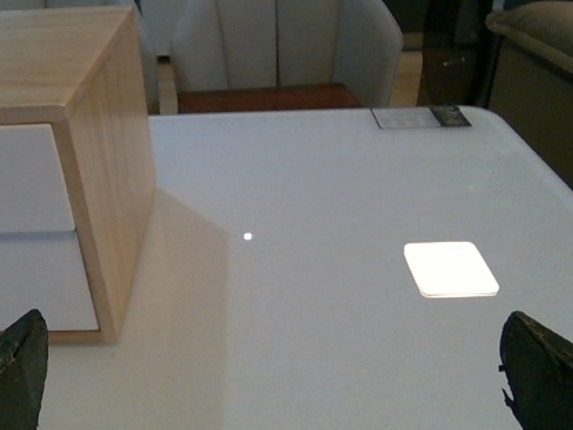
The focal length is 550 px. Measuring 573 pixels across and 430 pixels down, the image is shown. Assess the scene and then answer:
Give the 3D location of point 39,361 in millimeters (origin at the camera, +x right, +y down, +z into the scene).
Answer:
(-43, 25, 91)

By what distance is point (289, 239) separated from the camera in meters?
0.60

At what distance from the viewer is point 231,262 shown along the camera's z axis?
560mm

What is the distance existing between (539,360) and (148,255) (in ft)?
1.66

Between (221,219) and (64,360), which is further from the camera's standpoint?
(221,219)

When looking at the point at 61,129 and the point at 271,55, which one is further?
the point at 271,55

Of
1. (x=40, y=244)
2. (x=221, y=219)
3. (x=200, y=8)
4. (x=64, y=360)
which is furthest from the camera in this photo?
(x=200, y=8)

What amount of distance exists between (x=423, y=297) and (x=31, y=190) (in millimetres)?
360

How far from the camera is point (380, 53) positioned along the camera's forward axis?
3.846 ft

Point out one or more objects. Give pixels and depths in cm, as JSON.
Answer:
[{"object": "drawer", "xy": [13, 165], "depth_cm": 33.7}]

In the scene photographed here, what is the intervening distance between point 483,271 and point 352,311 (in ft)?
0.49

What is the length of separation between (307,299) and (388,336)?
0.08 meters

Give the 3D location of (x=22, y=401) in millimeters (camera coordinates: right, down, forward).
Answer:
(-42, 30, 84)

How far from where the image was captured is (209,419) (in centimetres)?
40.4

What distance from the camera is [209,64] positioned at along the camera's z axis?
121.7 cm

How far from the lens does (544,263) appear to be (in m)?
0.58

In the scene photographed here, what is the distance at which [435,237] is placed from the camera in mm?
615

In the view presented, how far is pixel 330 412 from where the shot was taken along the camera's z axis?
0.42m
